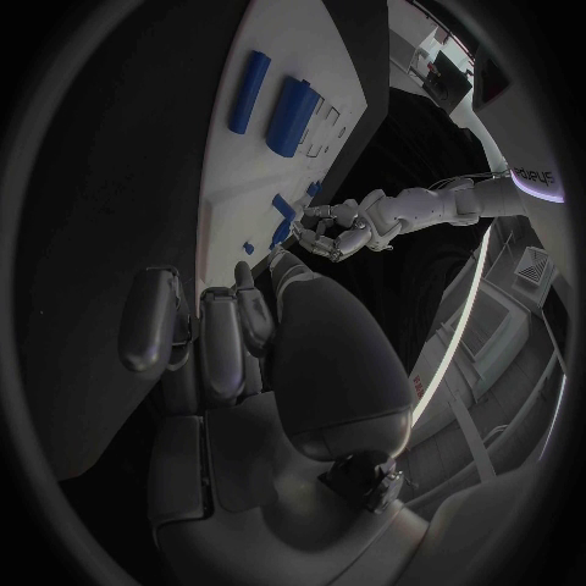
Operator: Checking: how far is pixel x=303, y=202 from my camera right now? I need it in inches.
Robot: 15 in
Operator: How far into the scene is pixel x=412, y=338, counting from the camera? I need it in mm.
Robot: 1003 mm
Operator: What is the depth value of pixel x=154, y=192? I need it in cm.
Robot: 8 cm
